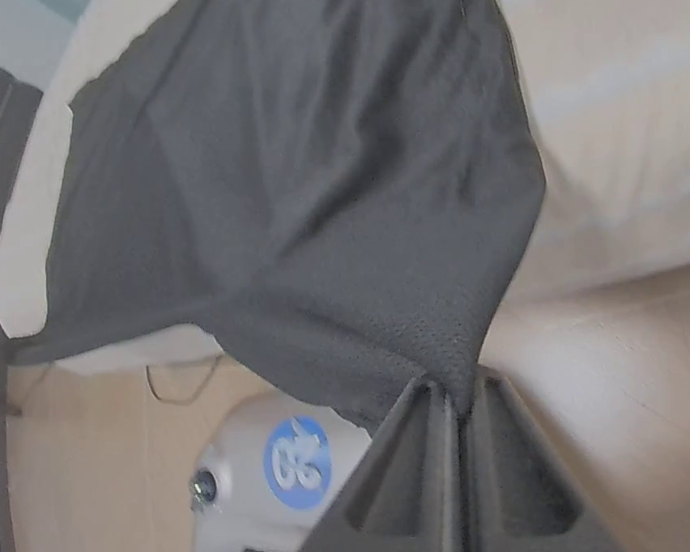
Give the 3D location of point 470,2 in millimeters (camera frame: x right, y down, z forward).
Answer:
(66, -152, 195)

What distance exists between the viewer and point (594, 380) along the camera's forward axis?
1.648ft

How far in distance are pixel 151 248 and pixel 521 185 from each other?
0.951 ft

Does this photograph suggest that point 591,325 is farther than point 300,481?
Yes

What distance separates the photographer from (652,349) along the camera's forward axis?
18.07 inches

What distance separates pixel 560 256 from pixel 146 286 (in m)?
0.302

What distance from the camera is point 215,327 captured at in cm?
27.0

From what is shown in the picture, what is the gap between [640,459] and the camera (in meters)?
0.452

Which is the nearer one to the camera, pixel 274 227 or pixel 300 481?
pixel 274 227

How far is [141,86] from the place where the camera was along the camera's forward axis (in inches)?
17.20

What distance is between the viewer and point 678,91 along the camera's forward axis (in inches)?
5.45

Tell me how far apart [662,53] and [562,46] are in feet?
0.168

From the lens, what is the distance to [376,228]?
0.638 feet

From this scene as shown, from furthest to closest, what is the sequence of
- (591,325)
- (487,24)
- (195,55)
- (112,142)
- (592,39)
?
(591,325), (112,142), (195,55), (487,24), (592,39)

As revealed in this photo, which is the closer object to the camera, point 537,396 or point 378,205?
point 378,205

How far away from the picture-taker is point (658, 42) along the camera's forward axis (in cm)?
13.9

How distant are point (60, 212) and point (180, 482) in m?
0.743

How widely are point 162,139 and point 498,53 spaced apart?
12.00 inches

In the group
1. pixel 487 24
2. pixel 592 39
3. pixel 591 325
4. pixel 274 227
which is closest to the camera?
pixel 592 39

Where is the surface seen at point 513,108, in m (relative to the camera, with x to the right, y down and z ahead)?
(0.078, -0.077, 0.175)

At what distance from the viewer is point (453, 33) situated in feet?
0.669

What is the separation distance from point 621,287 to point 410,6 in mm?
475

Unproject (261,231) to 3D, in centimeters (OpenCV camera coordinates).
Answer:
(-4.9, -2.5, 24.9)
